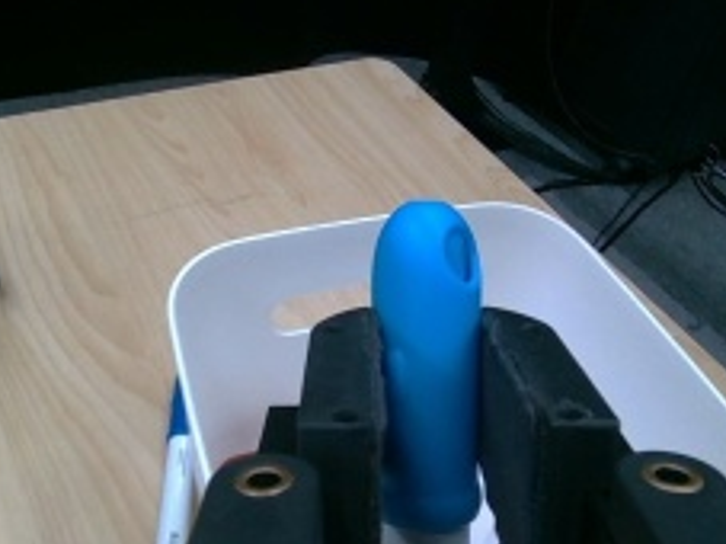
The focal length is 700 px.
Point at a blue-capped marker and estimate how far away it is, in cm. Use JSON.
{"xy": [423, 270], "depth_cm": 9.6}
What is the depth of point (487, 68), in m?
1.705
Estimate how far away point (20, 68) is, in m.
1.149
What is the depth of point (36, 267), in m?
0.444
